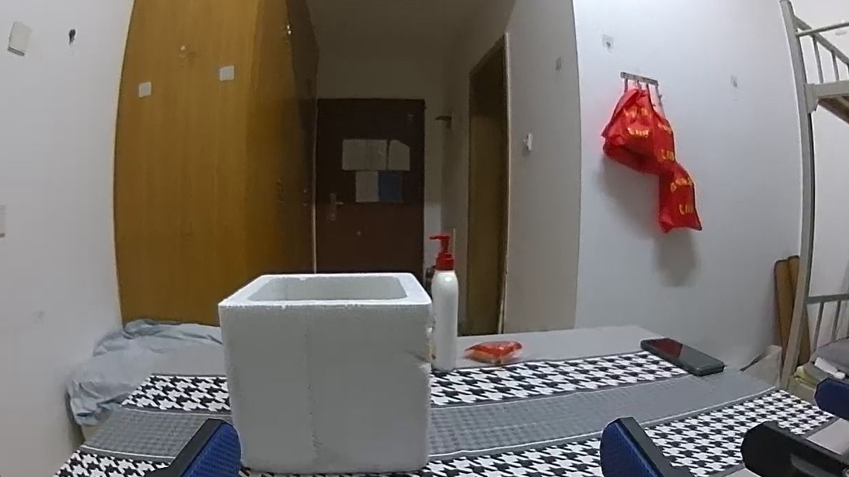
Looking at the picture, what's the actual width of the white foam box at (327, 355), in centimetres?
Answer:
17.2 cm, roughly.
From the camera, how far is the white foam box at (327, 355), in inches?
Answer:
Roughly 13.6 in from the viewpoint.
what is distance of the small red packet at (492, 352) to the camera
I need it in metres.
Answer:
Somewhere near 0.667 m.
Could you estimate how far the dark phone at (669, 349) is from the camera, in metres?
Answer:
Around 0.672 m.
